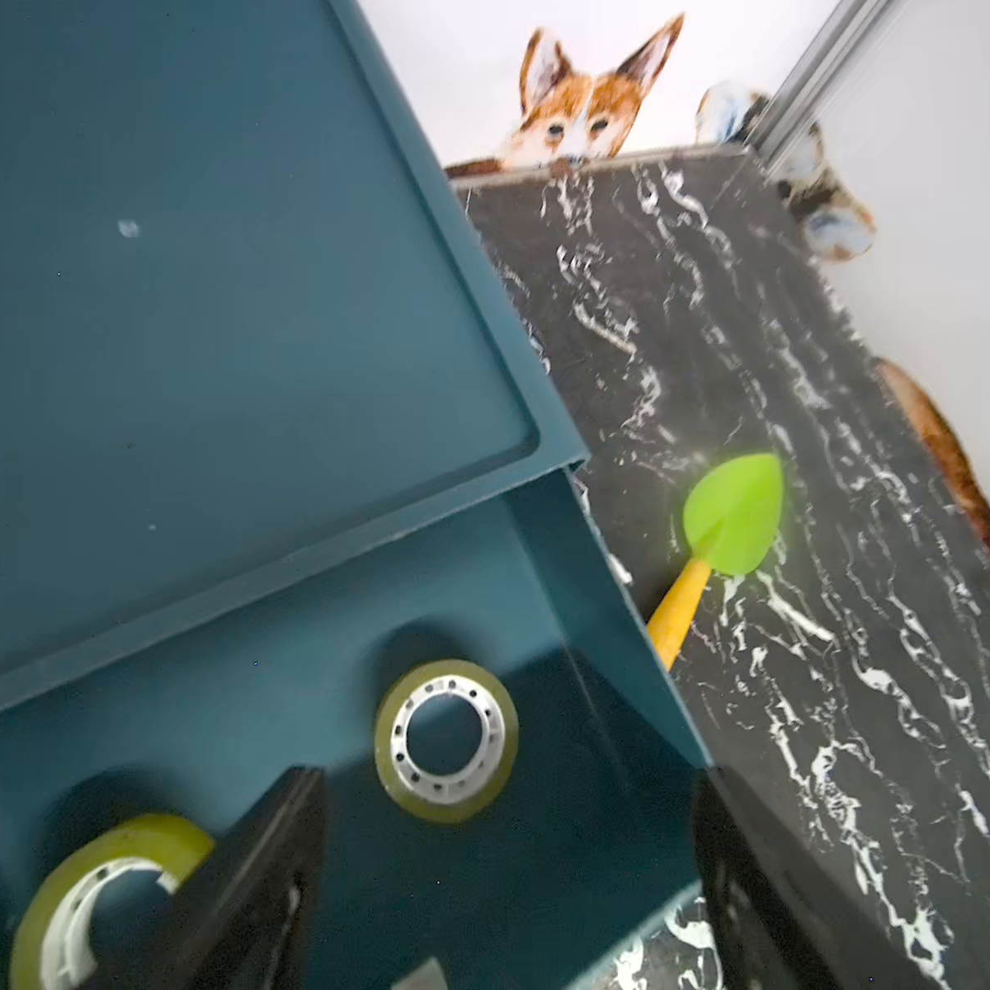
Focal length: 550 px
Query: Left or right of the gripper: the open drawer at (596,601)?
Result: right
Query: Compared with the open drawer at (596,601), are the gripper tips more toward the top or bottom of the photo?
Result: bottom
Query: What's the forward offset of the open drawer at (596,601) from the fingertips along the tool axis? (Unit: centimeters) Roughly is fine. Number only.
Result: 8
